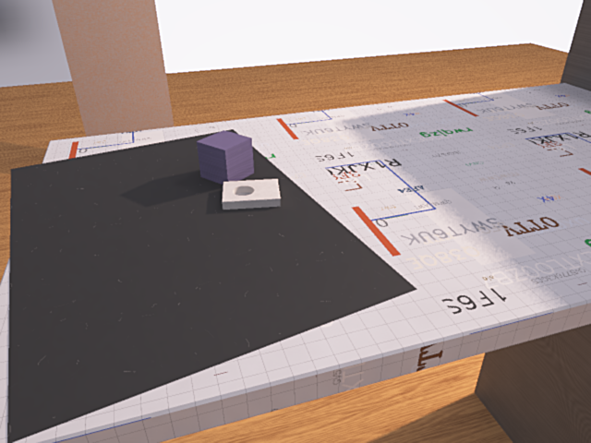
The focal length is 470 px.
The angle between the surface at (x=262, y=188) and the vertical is 90°.
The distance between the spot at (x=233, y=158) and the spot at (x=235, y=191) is 4.1 cm.
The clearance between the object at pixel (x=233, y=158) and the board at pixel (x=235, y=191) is 0.6 cm.
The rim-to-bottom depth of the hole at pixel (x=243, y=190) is 0.8 cm.
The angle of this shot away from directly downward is 59°.
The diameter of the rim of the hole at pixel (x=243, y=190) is 2.4 cm.
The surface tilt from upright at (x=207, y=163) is 0°.
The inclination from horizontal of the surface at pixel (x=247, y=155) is 90°.
